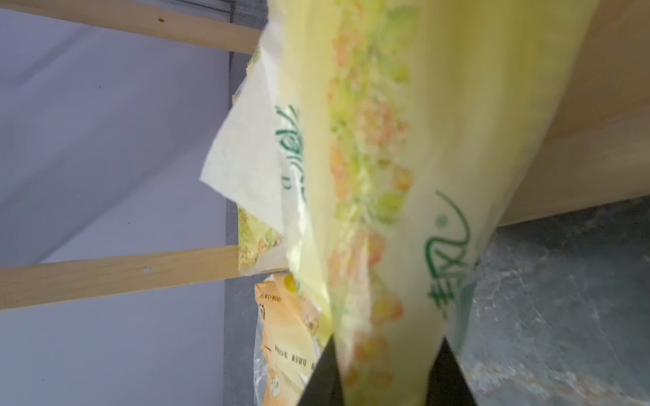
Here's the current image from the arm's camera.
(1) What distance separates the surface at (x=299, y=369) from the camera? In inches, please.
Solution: Around 10 in.
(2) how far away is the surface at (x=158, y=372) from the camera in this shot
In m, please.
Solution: 0.61 m or so.
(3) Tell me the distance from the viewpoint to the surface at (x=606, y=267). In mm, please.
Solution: The surface at (x=606, y=267) sits about 105 mm away.
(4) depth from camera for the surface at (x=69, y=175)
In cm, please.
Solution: Maybe 58 cm.
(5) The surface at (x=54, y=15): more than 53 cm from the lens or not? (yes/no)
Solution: No.
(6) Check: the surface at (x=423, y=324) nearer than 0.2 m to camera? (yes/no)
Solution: Yes.
